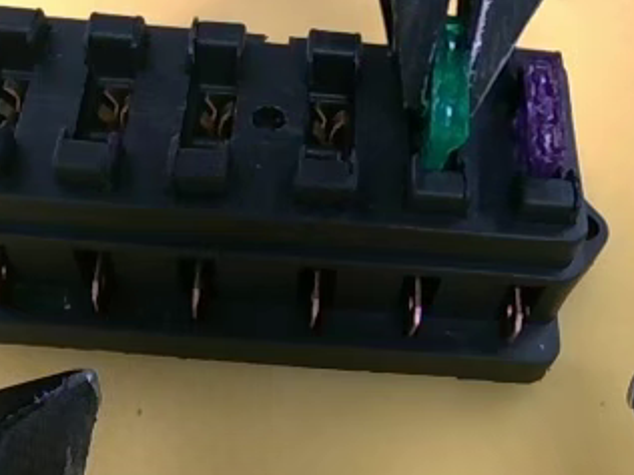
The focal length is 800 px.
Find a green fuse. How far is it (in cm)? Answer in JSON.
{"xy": [448, 81], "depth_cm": 9.9}
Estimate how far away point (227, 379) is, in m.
0.123
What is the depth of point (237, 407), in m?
0.121
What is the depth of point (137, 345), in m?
0.119
